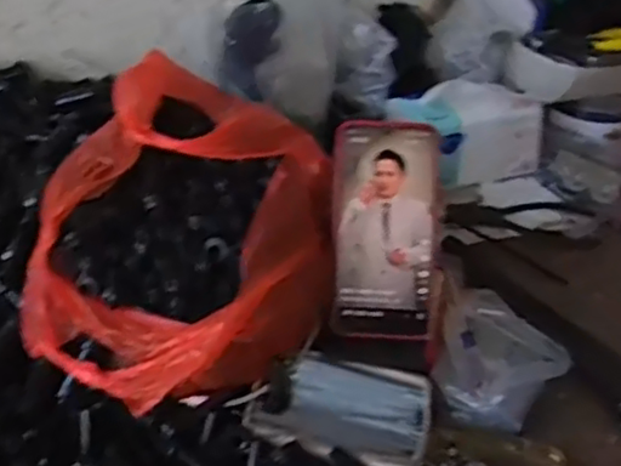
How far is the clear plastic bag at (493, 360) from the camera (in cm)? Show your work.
Edge pixels: (461, 290), (565, 373)
True size: about 10.5 cm
Size in the image = sqrt((565 - 461)^2 + (373 - 290)^2) = 133 px
Focal length: about 750 px
Depth = focal length * true size / size in the image = 750 * 10.5 / 133 = 59.2 cm
